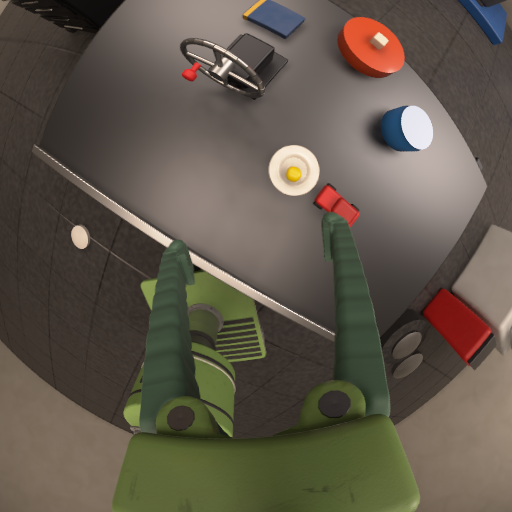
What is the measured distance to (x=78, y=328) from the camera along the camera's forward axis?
1.723m

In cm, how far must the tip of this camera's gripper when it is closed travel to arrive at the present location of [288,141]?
35.0

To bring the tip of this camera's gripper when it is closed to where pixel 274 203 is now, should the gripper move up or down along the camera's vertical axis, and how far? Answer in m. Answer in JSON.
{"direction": "up", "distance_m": 0.112}

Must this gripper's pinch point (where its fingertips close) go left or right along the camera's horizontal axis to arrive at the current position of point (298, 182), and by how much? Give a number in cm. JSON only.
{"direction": "right", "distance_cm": 10.1}

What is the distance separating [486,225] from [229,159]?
2.645 meters

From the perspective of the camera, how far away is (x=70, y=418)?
2.170 m

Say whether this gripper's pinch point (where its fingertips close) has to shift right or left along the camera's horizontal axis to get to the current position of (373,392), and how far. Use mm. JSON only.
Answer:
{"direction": "right", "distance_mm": 36}

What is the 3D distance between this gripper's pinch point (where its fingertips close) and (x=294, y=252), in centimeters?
35.2

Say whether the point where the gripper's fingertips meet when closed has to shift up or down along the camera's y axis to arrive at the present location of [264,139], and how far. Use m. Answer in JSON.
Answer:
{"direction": "up", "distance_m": 0.253}

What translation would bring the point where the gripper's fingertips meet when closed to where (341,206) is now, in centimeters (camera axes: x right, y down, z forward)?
(19.7, -10.0, 24.3)

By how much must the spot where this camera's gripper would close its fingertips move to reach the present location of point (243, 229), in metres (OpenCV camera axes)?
(-0.030, -0.051, 0.310)

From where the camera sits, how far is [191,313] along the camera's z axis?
0.961 meters

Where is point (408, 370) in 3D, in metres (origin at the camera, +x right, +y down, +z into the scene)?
(1.826, 1.371, 1.975)

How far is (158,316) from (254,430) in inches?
133.98

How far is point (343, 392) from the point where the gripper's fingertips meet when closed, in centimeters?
19.1

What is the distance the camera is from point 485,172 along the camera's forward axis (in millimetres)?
1205

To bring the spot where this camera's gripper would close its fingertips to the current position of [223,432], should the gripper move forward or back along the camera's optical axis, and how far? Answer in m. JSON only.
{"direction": "back", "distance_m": 0.173}

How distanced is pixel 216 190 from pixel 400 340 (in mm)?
1954

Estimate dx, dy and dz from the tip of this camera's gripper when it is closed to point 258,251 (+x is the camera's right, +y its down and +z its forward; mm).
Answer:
(7, 2, 333)

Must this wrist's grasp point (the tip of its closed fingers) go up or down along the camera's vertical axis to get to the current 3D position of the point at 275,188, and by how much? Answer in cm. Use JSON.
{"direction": "up", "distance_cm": 14.6}
